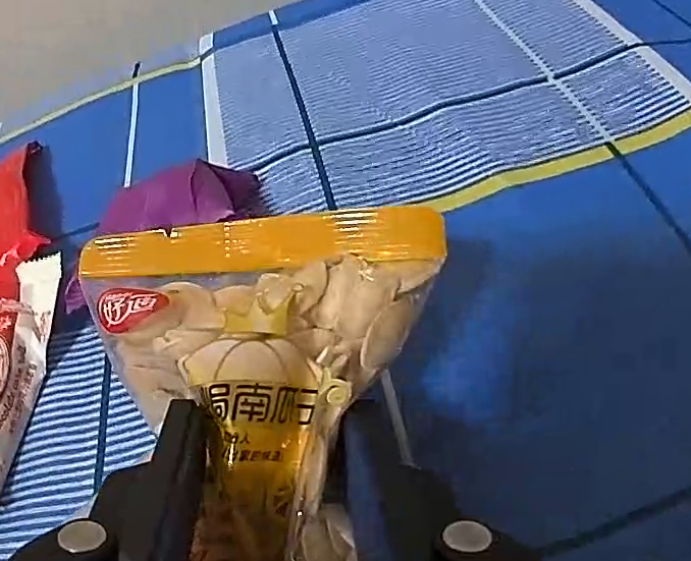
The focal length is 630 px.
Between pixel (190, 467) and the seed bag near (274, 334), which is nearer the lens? pixel (190, 467)
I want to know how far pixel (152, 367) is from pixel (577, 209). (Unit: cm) approximately 12.8 cm
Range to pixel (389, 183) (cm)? approximately 20.4 cm
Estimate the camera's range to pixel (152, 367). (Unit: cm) approximately 12.2 cm
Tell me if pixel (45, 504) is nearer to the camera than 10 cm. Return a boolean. false
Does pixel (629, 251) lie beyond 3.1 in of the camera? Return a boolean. true
